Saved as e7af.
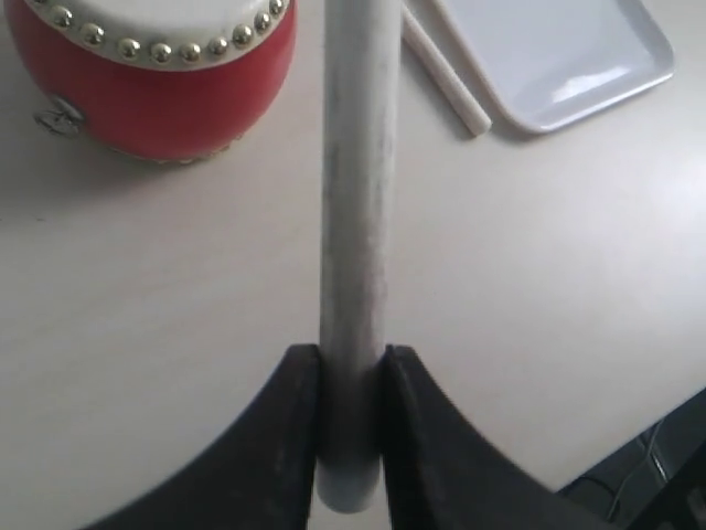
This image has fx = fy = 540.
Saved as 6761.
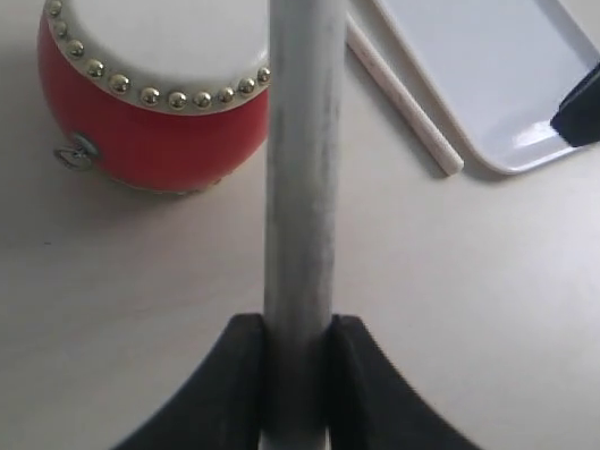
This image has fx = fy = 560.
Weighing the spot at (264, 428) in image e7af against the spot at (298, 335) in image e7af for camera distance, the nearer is the spot at (264, 428) in image e7af.
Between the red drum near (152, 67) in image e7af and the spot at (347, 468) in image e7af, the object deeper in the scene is the red drum near (152, 67) in image e7af.
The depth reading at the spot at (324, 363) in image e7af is 10.7 centimetres.
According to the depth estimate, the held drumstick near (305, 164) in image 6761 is 9.9 centimetres from the camera.
